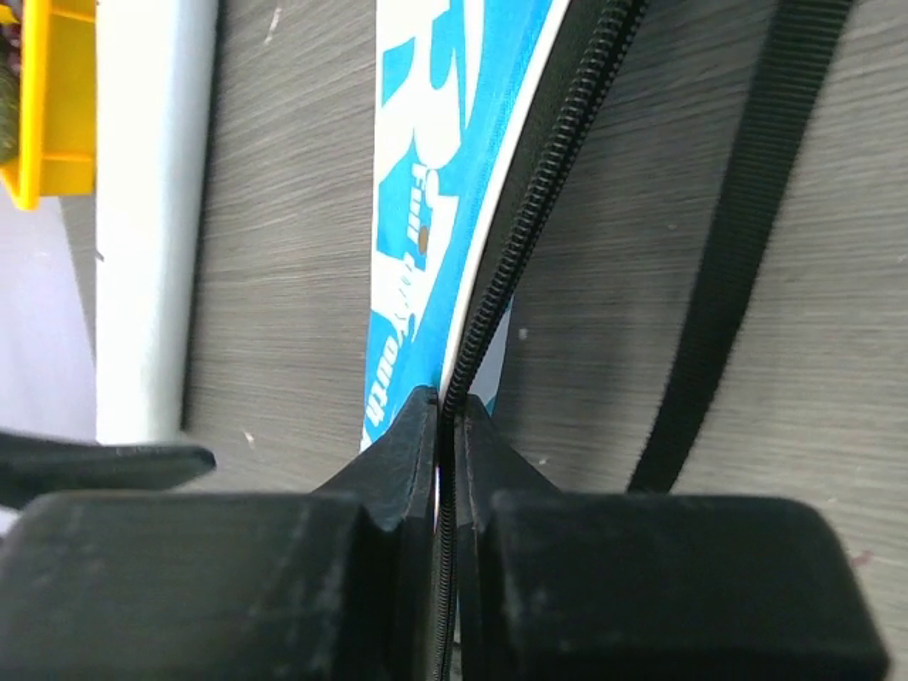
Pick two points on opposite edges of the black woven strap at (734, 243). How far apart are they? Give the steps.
Real size ≈ 2.0 cm
Opposite edges: (708, 234), (764, 253)
Apparent size = √((764 - 708)² + (253 - 234)²) = 59 px
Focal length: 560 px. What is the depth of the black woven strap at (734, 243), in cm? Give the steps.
Distance = focal length × real size / apparent size = 560 × 2.0 / 59 = 19.0 cm
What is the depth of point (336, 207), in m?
0.32
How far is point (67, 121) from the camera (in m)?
0.46
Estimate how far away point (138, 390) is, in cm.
44.7
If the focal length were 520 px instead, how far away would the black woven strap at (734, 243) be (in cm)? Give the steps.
Distance = focal length × real size / apparent size = 520 × 2.0 / 59 = 17.6 cm
